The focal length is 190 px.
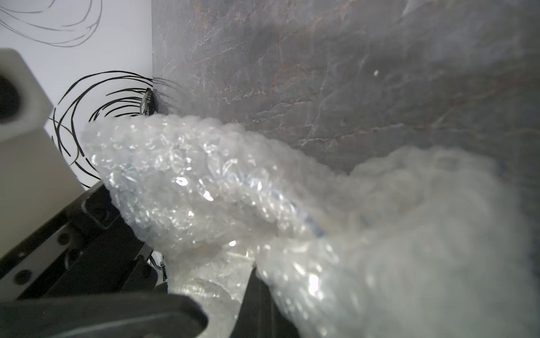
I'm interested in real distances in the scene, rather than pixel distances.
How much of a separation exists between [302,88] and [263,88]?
0.04 metres

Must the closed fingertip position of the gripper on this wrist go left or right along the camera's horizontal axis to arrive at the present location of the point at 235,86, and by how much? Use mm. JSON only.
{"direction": "left", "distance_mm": 28}

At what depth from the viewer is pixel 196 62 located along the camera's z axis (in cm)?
23.7

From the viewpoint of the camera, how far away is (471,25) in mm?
63

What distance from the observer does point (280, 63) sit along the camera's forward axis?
0.13 m

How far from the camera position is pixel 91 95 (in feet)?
1.43

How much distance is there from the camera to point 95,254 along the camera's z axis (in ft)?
0.32

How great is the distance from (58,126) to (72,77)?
0.351 ft

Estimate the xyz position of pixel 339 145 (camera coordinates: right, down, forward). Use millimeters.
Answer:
(40, -12, 102)

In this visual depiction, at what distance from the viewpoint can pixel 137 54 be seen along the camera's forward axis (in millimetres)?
456

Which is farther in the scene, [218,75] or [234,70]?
[218,75]

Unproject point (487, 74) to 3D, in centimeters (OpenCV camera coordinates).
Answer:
(7.2, -2.8, 6.1)

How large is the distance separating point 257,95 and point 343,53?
7.2 cm

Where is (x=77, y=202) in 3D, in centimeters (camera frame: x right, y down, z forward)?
(-9.7, 1.6, 9.7)

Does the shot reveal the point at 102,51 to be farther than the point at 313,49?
Yes

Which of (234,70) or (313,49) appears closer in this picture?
(313,49)

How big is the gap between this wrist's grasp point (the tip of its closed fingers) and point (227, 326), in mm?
42

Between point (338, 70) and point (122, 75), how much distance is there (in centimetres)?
54.5

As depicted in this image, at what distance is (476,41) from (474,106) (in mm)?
20

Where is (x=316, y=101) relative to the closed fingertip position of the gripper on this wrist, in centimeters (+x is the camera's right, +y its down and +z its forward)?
(3.0, -8.7, 1.5)

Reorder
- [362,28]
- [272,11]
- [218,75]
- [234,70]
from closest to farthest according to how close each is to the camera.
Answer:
1. [362,28]
2. [272,11]
3. [234,70]
4. [218,75]

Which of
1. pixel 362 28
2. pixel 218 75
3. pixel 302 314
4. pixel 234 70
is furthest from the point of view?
pixel 218 75

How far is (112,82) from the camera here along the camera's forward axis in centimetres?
45.0

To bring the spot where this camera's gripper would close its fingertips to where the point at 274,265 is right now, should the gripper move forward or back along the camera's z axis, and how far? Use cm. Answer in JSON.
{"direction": "back", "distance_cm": 2.4}

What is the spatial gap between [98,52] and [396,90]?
22.97 inches

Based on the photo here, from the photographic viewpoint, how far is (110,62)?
43.5 centimetres

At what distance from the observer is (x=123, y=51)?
0.44 m
